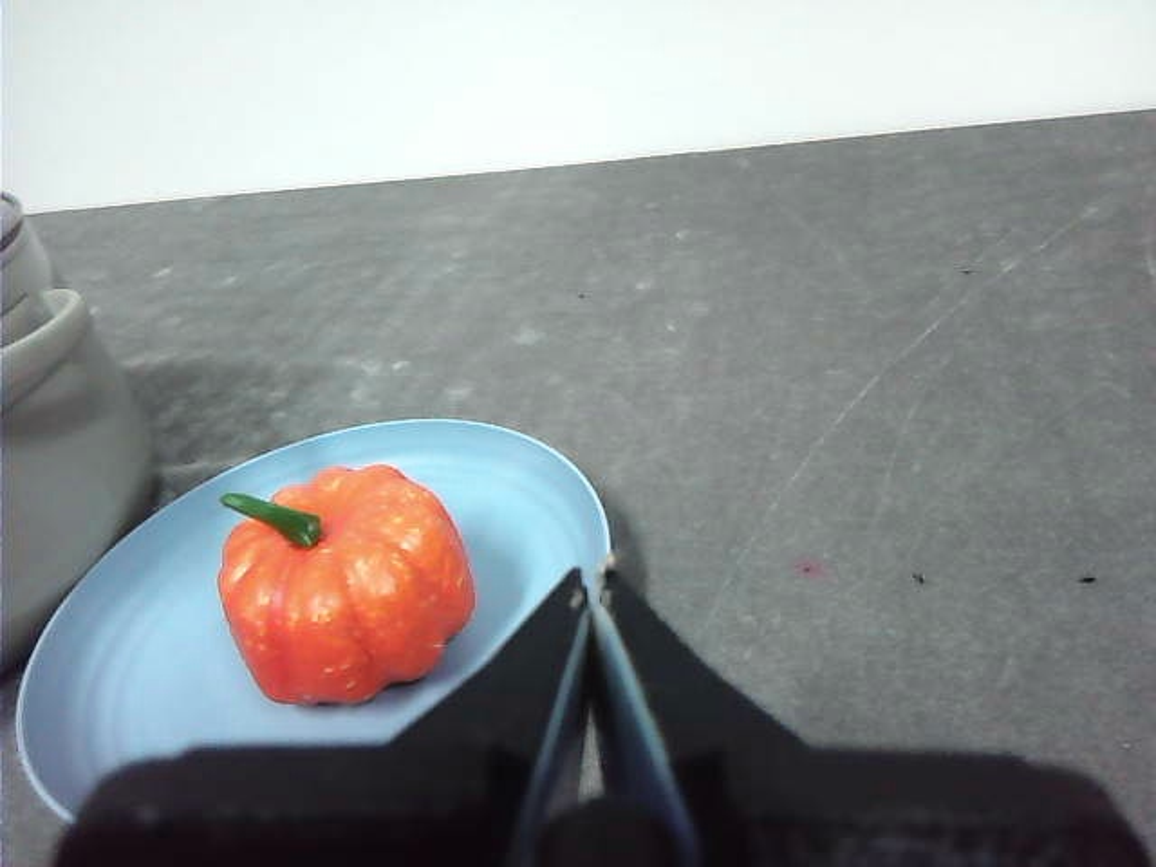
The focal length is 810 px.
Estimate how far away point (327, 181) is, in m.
0.82
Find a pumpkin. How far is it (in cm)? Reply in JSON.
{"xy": [347, 582], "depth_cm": 24.5}
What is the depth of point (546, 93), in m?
0.73
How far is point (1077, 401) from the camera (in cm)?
34.9
